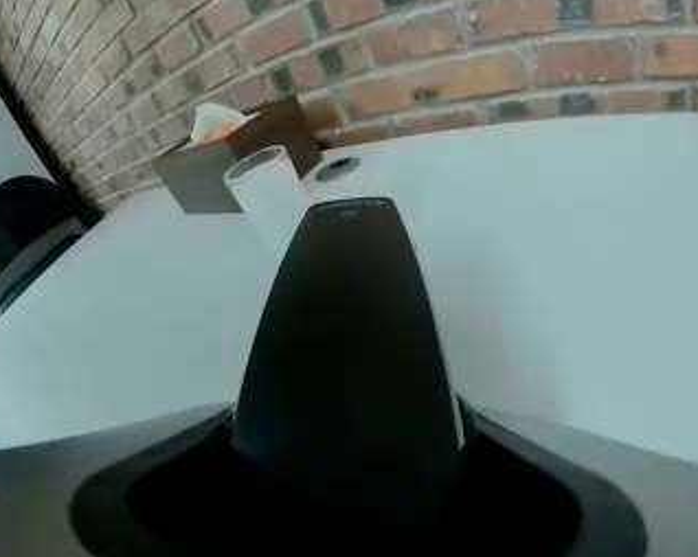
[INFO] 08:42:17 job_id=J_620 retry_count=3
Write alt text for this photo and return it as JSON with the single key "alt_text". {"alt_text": "Wrist-camera view of a dark gripper over a white table, with a white cup and a tissue box near a brick wall"}
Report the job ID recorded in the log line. The job ID is J_620.
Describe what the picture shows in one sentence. A dark, tapering gripper part reaches over a white table where a white cup, a small round-topped white object and a tissue box stand near a brick wall.
Of the point at (x=345, y=422) and pixel (x=231, y=340), which one is farther from the camera? pixel (x=231, y=340)
